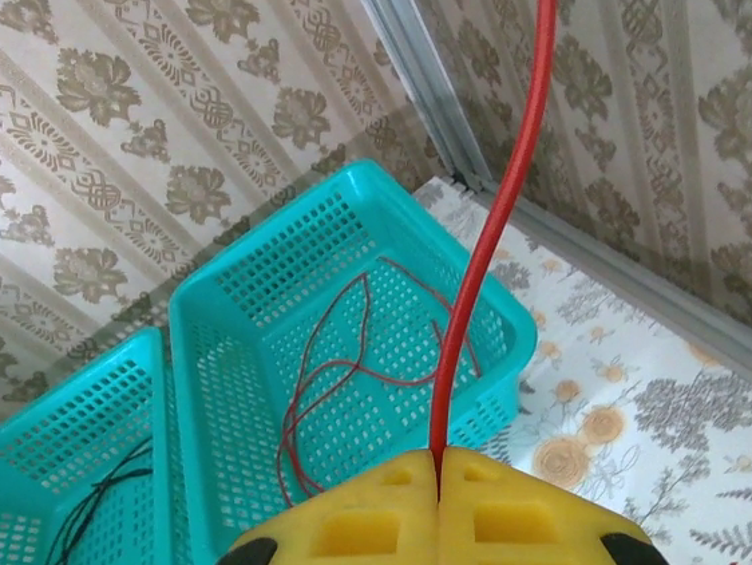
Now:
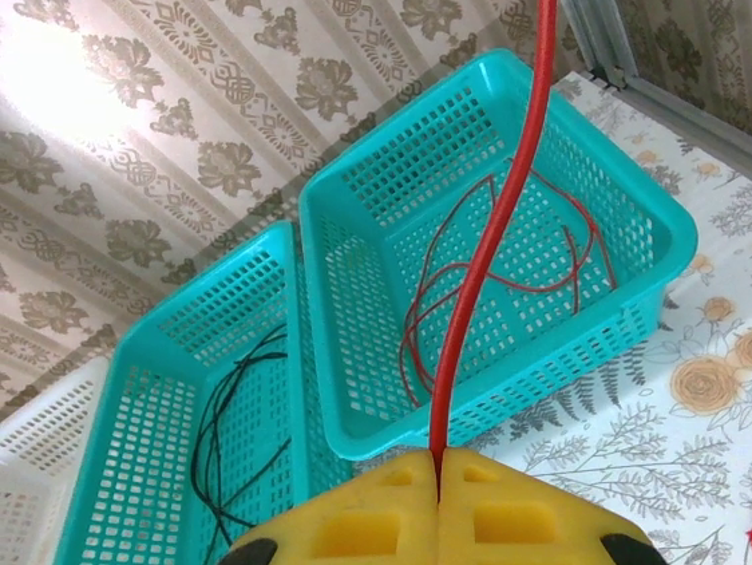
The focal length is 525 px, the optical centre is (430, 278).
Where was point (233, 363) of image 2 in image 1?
[90, 486]
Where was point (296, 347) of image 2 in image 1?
[163, 461]
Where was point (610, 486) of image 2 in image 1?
out of view
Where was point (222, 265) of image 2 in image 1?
[80, 377]
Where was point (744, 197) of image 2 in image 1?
[581, 289]
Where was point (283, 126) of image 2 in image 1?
[152, 231]
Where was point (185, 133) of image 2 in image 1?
[39, 240]
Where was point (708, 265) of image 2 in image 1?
[556, 351]
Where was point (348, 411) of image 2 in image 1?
[220, 529]
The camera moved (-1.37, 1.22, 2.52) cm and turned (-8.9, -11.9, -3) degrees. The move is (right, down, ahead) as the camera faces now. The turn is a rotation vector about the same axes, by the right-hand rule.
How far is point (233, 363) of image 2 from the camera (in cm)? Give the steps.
In image 1: (90, 486)
Lens distortion: small
Corrected for the turn = (90, 486) rotated by (8.9, 11.9, 3) degrees = (232, 368)
Disparity in y = 368 - 363 = 5 px, too small to triangulate
Depth by eye: about 62.6 cm
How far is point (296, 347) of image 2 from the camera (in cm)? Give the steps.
In image 1: (163, 461)
Lens distortion: small
Corrected for the turn = (163, 461) rotated by (8.9, 11.9, 3) degrees = (290, 353)
Disparity in x = 290 - 296 = -6 px, too small to triangulate
Depth by eye: about 41.6 cm
